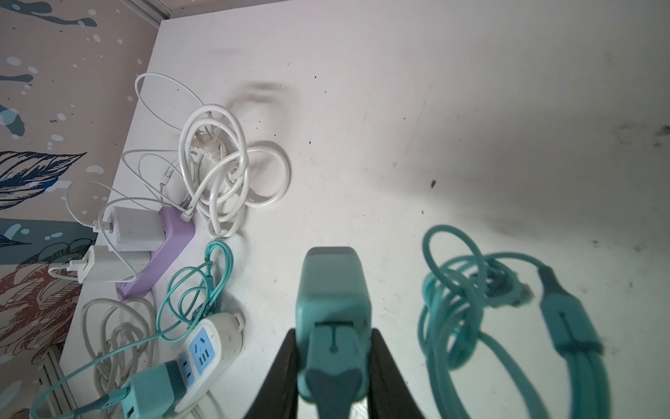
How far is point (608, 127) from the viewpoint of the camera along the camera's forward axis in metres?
0.153

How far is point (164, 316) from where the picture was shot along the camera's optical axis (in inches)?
13.53

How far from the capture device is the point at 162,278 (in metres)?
0.358

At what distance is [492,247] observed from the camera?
0.173 metres

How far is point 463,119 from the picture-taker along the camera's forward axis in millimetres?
193

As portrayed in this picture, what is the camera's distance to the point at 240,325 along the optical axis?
0.273 meters

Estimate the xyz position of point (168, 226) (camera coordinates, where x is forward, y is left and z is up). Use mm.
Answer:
(314, 222, -26)

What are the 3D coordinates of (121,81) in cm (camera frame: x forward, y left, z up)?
(50.5, 45.8, 25.1)

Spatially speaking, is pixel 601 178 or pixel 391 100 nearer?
pixel 601 178

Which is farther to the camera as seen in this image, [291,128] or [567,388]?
[291,128]

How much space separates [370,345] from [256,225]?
235 mm

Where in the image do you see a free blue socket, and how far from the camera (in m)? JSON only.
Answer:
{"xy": [203, 350], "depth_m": 0.256}

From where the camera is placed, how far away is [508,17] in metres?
0.188

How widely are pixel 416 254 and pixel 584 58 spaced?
0.569ft

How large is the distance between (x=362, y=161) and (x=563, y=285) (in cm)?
16.9

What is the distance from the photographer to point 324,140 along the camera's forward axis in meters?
0.255

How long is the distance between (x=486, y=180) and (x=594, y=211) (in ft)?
0.204

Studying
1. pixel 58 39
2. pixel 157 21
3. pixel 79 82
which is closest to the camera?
pixel 58 39
